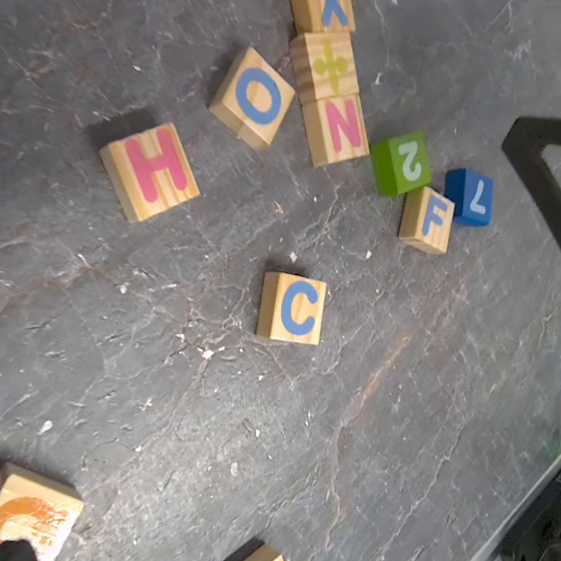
From the image, the width of the block located at x=148, y=165 is estimated at 1.2 in.
